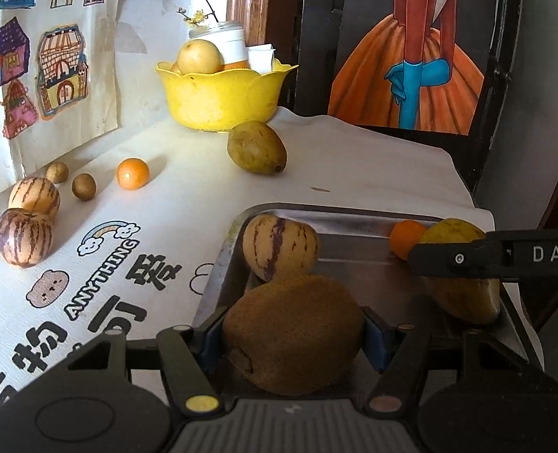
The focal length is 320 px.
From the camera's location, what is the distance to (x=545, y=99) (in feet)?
2.566

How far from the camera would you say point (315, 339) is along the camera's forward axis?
109mm

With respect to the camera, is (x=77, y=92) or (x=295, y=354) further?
(x=77, y=92)

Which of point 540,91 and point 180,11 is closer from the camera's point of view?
point 180,11

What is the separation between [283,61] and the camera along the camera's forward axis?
2.034 ft

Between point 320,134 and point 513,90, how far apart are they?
1.250m

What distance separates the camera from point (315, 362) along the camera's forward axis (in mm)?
108

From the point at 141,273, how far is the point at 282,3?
57.7 cm

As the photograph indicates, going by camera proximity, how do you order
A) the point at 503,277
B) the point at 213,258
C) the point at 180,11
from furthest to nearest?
the point at 180,11 → the point at 213,258 → the point at 503,277

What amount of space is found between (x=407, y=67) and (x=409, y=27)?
125 millimetres

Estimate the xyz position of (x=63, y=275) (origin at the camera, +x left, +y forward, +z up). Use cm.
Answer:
(15.9, 18.7, -3.4)

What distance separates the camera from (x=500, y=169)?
1.131m

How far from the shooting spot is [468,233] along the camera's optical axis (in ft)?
0.516

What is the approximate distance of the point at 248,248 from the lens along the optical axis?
187mm

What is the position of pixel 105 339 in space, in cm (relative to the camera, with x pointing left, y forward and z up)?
(5.5, 8.2, -3.5)

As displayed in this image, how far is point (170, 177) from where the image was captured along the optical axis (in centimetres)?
31.6

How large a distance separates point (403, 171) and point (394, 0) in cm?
60.1

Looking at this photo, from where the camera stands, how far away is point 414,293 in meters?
0.193

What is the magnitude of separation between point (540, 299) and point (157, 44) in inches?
42.15

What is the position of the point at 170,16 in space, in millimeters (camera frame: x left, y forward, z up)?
(179, 402, 343)

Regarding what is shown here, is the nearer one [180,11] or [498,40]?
[180,11]

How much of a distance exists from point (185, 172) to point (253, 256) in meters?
0.182

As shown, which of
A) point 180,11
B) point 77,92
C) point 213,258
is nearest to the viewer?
point 213,258
